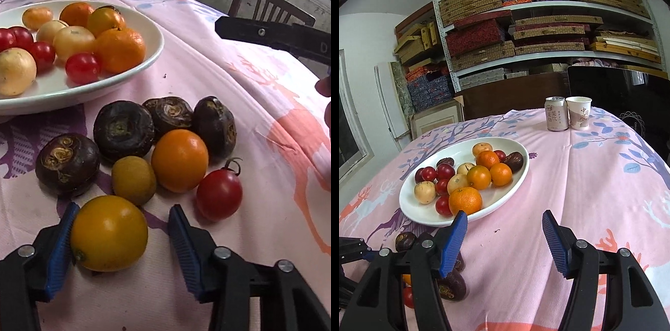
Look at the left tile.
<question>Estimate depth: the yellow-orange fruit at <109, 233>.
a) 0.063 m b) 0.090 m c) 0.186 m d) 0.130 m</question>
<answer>b</answer>
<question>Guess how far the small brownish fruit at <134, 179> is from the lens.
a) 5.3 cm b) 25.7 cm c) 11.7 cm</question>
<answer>c</answer>
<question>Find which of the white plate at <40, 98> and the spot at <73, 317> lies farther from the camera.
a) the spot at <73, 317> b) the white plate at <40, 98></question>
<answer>b</answer>
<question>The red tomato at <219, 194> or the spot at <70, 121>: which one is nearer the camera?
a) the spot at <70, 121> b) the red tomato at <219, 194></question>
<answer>b</answer>
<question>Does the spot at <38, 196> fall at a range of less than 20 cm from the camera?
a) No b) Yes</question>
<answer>b</answer>
